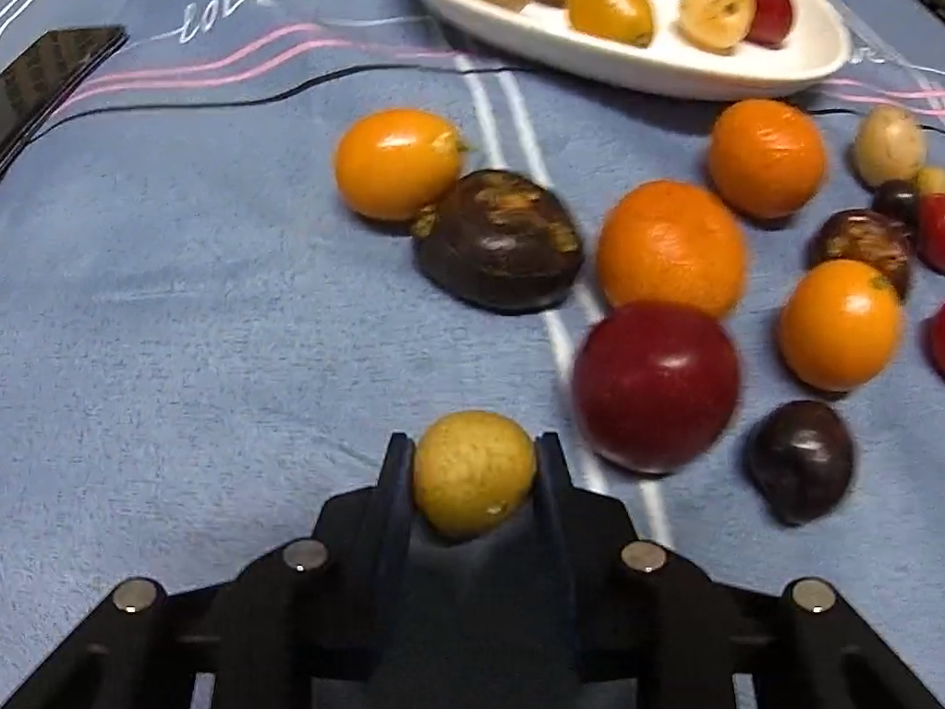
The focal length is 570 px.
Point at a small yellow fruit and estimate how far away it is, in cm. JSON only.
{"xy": [475, 472], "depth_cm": 10.9}
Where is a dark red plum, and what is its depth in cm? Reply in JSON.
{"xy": [655, 385], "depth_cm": 11.2}
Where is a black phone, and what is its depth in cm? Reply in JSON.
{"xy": [4, 128], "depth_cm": 19.2}
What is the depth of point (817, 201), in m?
0.199
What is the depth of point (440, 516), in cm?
11.0
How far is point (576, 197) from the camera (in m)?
0.187
